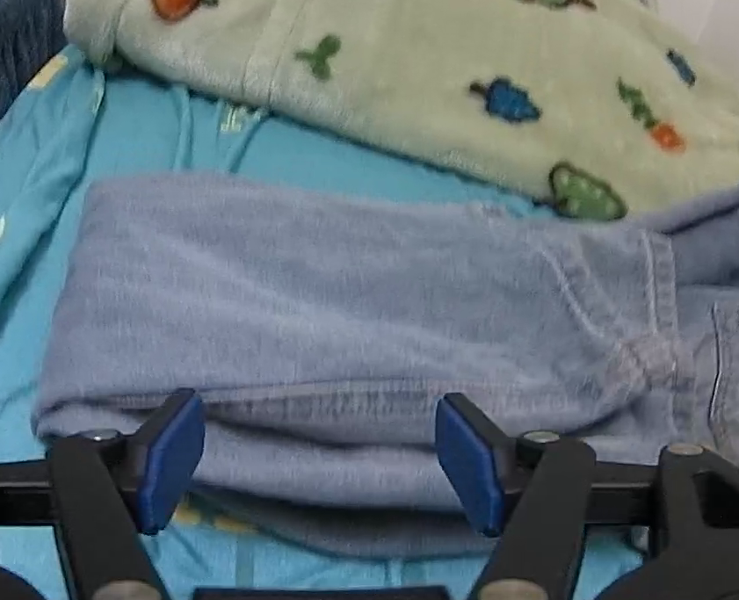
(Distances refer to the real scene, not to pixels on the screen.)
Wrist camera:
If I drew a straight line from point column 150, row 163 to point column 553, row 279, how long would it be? 286 mm.
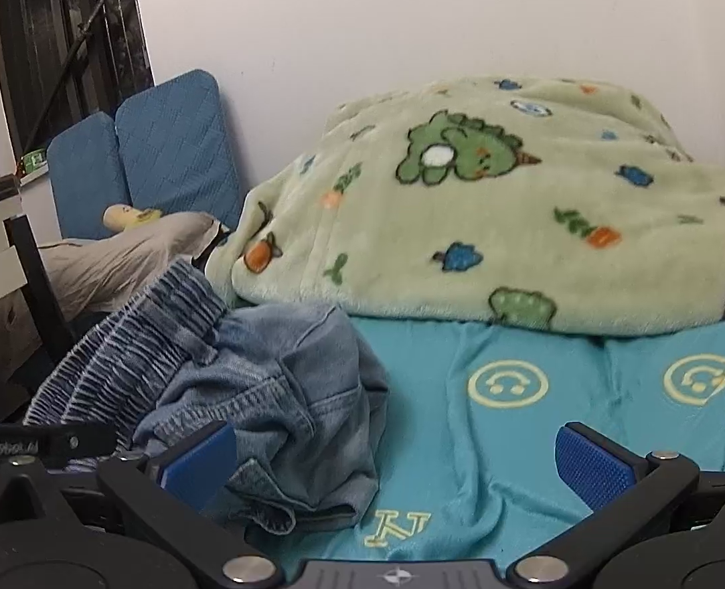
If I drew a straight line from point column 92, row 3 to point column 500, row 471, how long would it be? 1807 mm.
